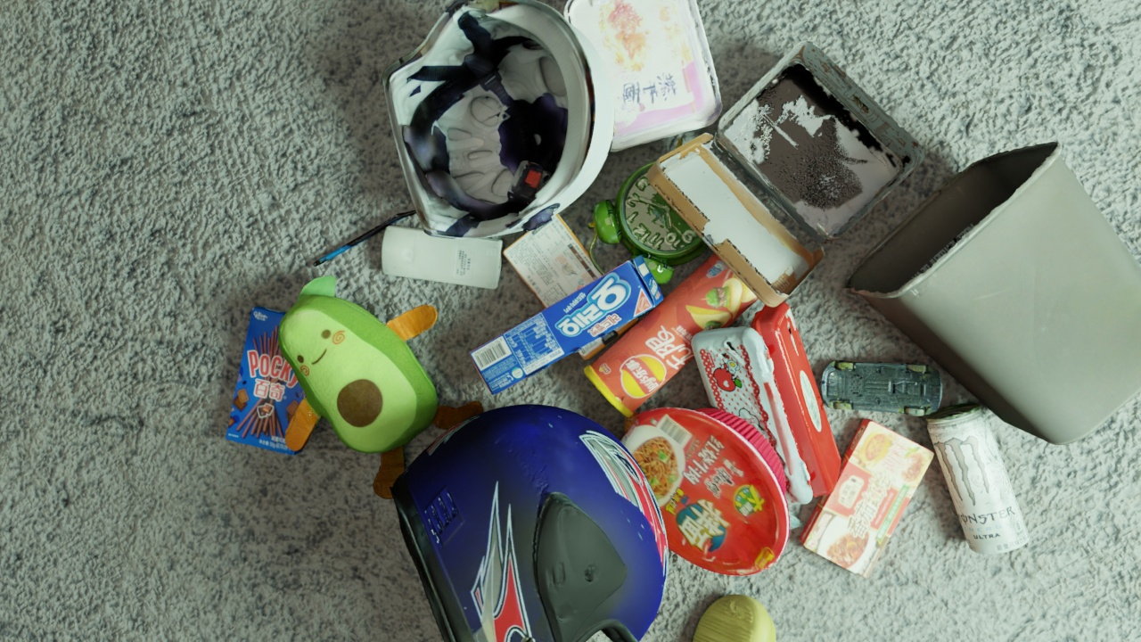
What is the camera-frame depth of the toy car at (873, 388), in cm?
86.3
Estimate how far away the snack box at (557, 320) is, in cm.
85.7
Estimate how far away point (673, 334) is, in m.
0.831
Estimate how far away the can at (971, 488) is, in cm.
84.1
